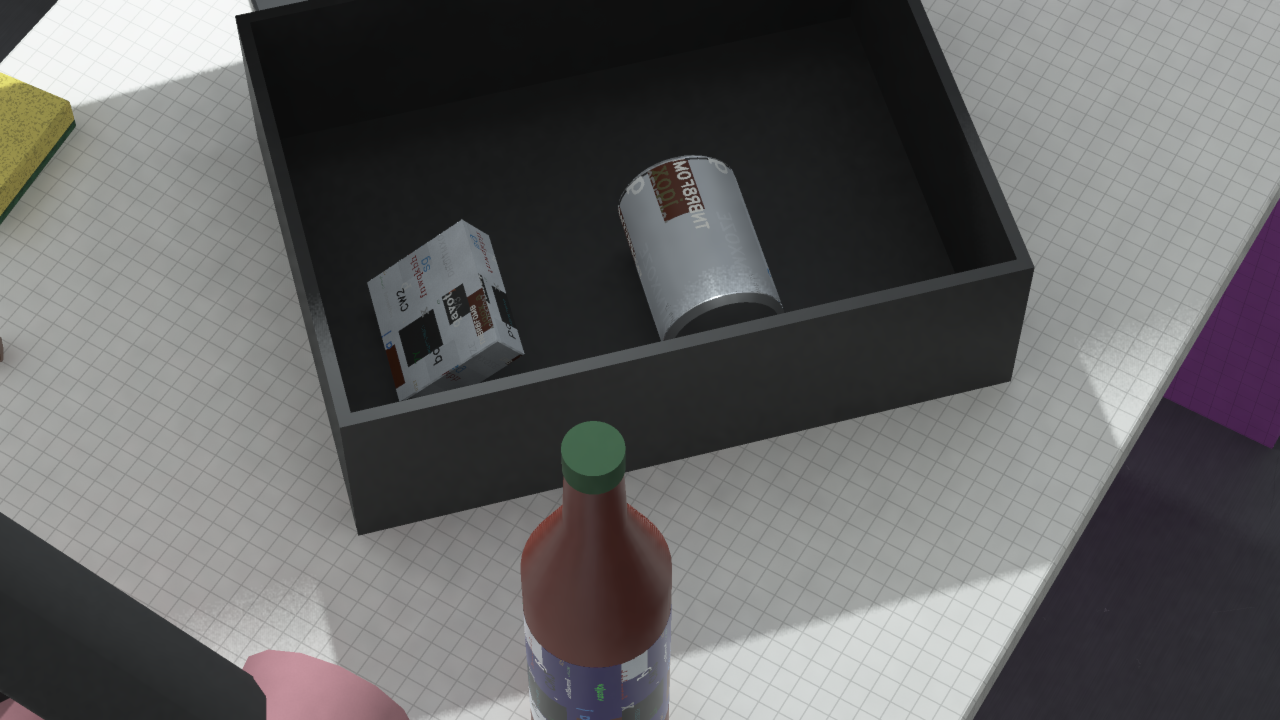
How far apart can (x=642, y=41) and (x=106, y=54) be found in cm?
34.8

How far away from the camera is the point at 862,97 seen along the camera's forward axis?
70.80 inches

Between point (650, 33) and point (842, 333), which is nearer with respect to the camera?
point (842, 333)

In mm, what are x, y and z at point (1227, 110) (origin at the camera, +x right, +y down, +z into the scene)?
(376, -160, 1797)

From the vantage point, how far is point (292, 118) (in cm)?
176.6

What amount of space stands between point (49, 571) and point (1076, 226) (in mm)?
732

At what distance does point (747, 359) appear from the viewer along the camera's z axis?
1.583 meters

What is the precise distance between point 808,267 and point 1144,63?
276 millimetres

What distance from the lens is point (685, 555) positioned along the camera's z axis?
1.621 m

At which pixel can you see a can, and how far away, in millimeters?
(696, 247), 1639 millimeters

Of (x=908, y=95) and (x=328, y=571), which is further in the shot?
(x=908, y=95)

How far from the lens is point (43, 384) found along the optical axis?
1684 mm

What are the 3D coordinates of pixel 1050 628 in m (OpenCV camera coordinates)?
(0.361, 0.236, 2.470)

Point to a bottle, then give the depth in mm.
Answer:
(597,594), 1371 mm

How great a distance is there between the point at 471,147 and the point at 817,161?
21.9 centimetres

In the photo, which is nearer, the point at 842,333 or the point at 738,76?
the point at 842,333

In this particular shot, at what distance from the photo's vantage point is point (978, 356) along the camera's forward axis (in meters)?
1.650

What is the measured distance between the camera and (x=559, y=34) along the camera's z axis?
176.9cm

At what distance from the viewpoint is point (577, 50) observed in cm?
178.7
